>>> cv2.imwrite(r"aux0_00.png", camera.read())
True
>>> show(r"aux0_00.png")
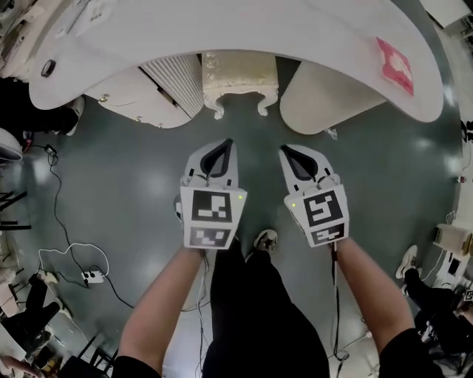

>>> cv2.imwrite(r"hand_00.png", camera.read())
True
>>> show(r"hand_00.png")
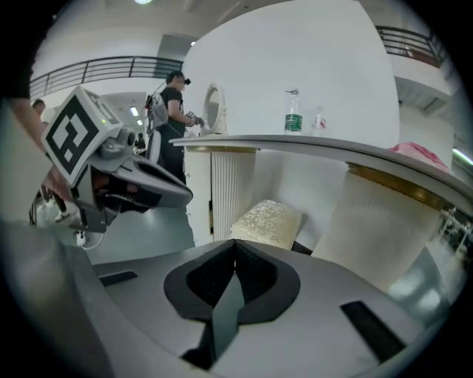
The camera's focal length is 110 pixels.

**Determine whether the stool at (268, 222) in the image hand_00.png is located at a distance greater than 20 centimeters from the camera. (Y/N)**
Y.

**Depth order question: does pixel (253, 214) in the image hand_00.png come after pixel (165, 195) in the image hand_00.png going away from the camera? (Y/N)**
Y.

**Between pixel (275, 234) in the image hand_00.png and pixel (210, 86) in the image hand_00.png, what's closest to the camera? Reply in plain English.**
pixel (275, 234) in the image hand_00.png

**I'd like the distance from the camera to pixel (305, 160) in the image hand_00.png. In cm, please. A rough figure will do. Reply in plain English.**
Estimated at 61 centimeters.

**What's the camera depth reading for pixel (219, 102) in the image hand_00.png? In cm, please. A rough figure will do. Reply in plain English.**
It's roughly 108 centimeters from the lens.

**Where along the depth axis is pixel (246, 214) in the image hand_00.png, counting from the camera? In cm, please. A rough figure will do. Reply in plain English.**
Looks like 54 centimeters.

